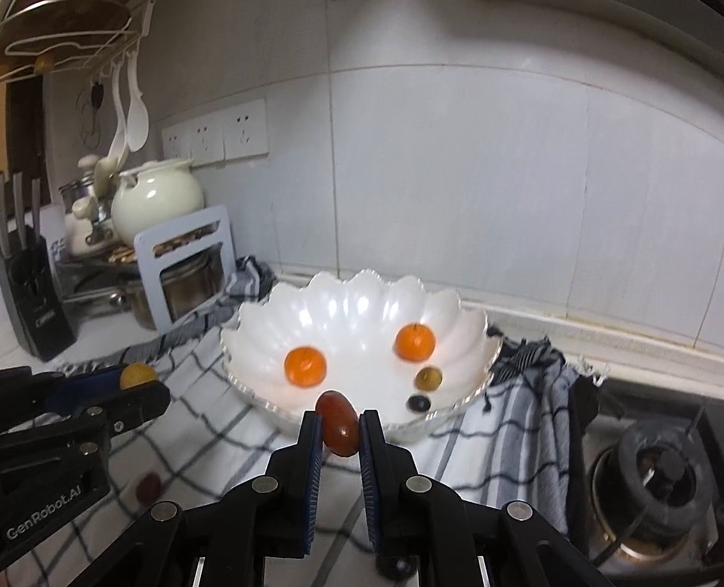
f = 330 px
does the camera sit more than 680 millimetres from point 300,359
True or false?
false
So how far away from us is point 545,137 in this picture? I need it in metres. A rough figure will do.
0.33 metres
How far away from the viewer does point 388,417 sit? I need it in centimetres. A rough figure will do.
30 centimetres
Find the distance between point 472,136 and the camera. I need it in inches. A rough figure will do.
14 inches
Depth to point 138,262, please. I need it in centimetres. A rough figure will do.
36 centimetres
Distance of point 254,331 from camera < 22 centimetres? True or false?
false
